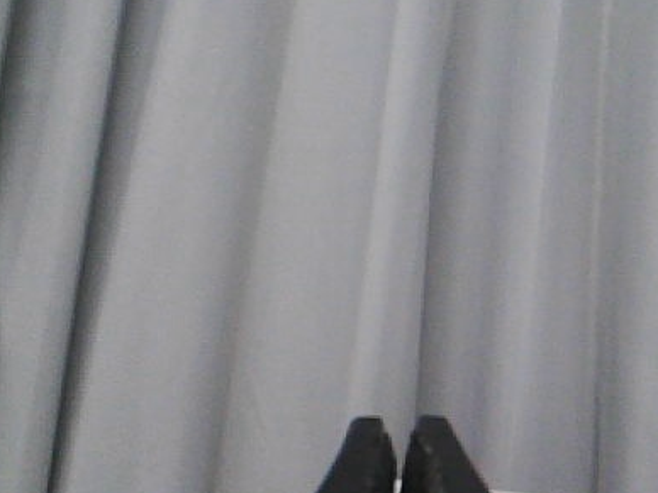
<question>Depth estimate for the spot at (585, 199), please.</question>
<answer>It's 666 millimeters away.</answer>
<question>What's the distance between the spot at (585, 199) and the spot at (463, 312)?</question>
<answer>I get 138 millimeters.</answer>
<question>Depth comparison between the spot at (363, 70) and the spot at (362, 420): which is farther?</question>
<answer>The spot at (363, 70), by depth.</answer>
<question>How far away from the viewer does the spot at (463, 97) sit?</question>
<answer>About 672 millimeters from the camera.</answer>
<question>Tell me the distance from the camera to the spot at (463, 312).</question>
<answer>Its depth is about 651 millimeters.</answer>
